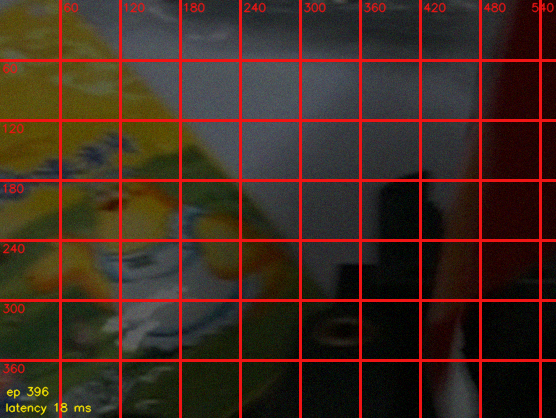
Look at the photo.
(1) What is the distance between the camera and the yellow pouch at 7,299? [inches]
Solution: 8.0 in
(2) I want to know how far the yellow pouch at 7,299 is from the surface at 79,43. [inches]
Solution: 4.9 in
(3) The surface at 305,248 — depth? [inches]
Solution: 9.5 in
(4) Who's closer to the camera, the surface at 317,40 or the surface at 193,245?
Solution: the surface at 193,245
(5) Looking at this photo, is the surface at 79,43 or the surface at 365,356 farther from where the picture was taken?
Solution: the surface at 79,43
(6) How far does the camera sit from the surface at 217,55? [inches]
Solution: 12.6 in
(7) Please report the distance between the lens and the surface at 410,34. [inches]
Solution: 12.9 in
